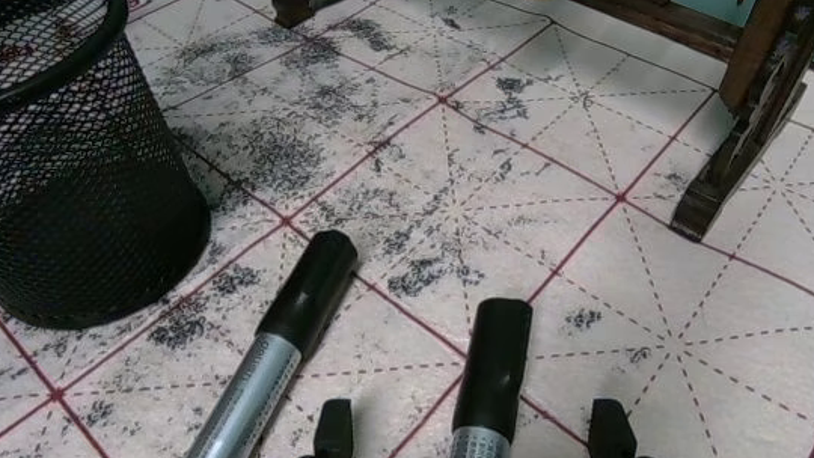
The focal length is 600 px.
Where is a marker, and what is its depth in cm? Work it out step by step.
Pixel: (294, 321)
Endpoints: (215, 406), (259, 432)
Size in pixels = √((259 − 215)² + (432 − 406)²) = 51 px
Real size ≈ 1.6 cm
Depth = focal length × real size / size in pixels = 600 × 1.6 / 51 = 18.8 cm
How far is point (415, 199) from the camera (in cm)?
25.3
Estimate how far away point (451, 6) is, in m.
0.357
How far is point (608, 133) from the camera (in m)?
0.279
